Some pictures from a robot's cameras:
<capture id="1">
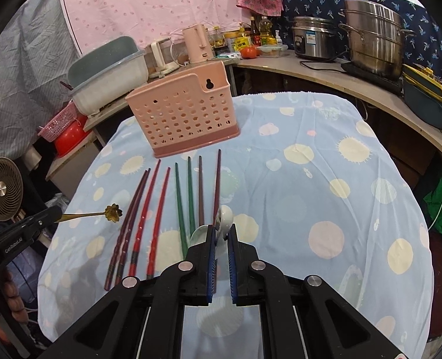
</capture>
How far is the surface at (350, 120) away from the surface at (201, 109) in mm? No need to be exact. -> 310 millimetres
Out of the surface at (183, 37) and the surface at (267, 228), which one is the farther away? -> the surface at (183, 37)
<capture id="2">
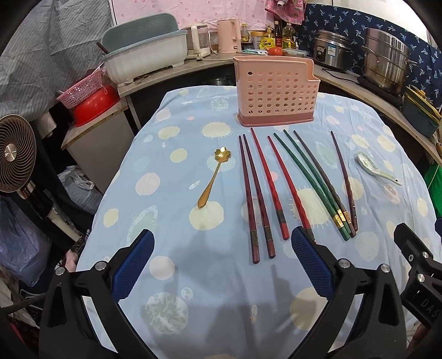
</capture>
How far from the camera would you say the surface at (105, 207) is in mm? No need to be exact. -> 238 millimetres
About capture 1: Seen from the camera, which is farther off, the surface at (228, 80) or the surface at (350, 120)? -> the surface at (228, 80)
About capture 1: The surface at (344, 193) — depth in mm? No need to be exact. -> 207 millimetres
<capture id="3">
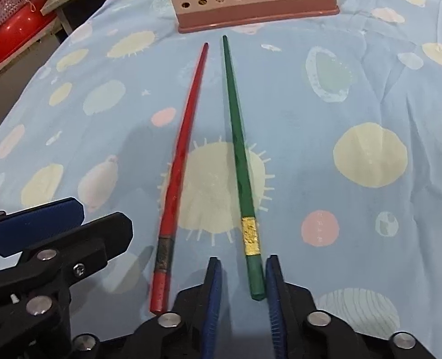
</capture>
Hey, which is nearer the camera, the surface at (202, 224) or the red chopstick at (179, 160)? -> the surface at (202, 224)
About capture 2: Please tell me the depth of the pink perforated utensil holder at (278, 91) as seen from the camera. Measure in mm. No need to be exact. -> 291 millimetres
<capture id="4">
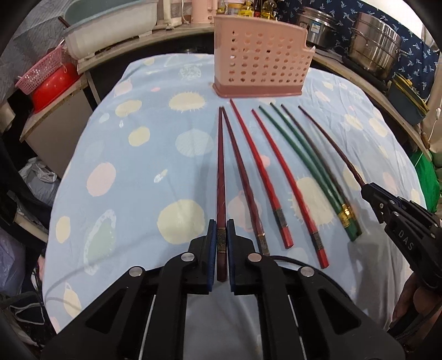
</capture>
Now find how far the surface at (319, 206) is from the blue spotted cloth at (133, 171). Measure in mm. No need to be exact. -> 219 millimetres
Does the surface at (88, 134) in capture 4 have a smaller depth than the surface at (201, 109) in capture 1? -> yes
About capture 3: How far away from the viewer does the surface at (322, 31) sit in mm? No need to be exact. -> 235 millimetres
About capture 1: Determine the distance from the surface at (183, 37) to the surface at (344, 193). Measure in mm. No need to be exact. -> 1134 millimetres
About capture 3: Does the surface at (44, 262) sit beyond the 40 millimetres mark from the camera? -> yes
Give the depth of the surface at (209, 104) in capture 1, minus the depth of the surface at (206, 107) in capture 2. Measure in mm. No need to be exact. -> -124 millimetres
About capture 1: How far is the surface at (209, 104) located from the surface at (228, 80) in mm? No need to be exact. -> 734 millimetres
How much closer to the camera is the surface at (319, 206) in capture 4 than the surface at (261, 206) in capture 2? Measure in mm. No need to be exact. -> 52 millimetres
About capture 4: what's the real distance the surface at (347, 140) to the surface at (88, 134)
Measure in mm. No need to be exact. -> 450 millimetres
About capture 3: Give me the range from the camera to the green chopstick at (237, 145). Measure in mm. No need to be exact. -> 171 millimetres
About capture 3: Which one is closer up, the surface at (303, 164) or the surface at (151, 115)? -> the surface at (303, 164)
